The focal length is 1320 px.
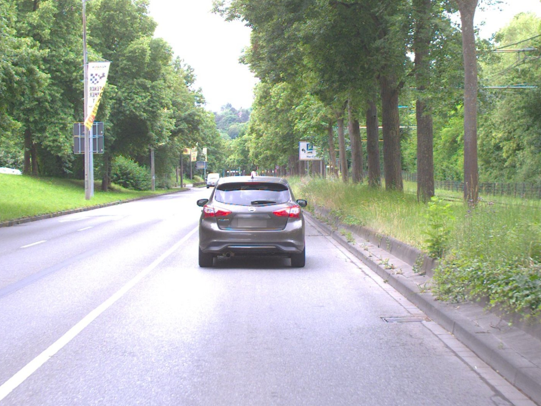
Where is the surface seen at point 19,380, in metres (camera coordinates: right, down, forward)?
(-1.83, 1.28, 9.61)

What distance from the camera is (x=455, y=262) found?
52.7 feet

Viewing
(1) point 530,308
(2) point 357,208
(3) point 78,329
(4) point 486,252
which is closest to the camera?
(1) point 530,308

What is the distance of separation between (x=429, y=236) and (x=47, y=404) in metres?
12.9

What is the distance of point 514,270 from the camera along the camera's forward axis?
1300cm

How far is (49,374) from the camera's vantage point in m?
9.89

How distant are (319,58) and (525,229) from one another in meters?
32.2

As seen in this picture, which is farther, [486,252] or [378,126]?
[378,126]

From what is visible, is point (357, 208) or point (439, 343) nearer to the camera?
point (439, 343)

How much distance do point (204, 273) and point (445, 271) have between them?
510 centimetres

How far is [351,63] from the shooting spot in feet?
152

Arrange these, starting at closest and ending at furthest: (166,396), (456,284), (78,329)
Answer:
(166,396), (78,329), (456,284)

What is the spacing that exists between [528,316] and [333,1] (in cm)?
2822

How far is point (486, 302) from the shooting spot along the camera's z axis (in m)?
13.4

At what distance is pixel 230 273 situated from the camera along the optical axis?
2025cm

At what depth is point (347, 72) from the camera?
4786cm

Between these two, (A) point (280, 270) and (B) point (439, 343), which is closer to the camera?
(B) point (439, 343)

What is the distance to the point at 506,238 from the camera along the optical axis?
14.2m

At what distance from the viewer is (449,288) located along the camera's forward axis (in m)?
14.6

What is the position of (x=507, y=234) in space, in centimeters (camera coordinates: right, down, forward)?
(259, 34, 1438)

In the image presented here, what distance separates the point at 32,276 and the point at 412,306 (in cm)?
655

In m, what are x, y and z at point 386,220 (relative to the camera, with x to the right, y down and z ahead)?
(2.47, 0.38, 28.12)

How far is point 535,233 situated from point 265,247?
740 cm
